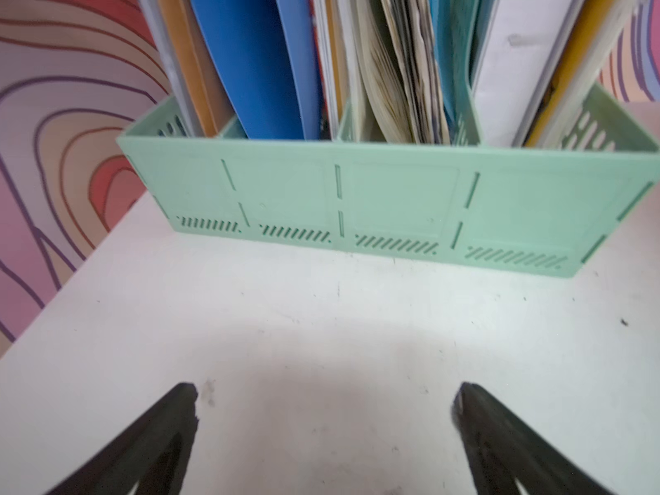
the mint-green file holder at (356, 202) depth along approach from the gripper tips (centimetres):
11
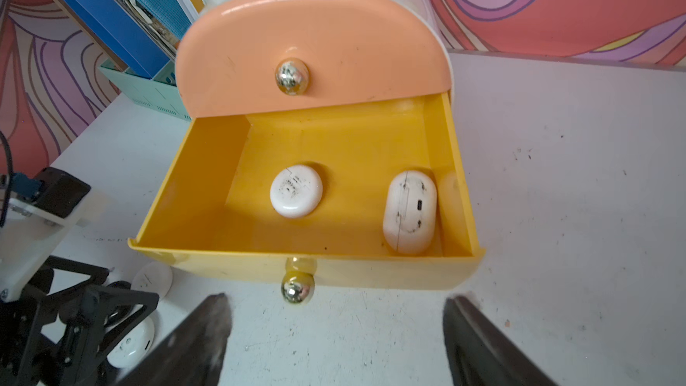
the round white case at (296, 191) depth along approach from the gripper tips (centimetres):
15
